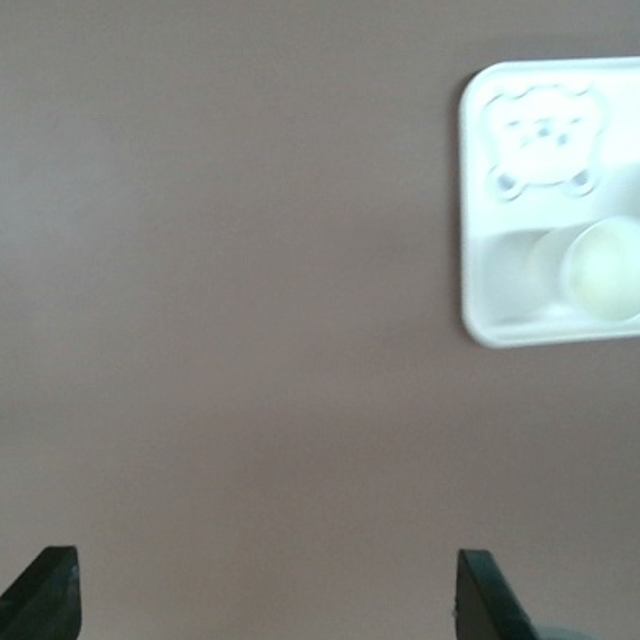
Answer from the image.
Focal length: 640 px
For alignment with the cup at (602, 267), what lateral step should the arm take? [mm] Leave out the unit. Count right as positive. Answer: 226
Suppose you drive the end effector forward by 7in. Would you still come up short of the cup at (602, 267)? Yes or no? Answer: Yes
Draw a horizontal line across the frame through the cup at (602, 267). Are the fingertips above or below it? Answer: Below
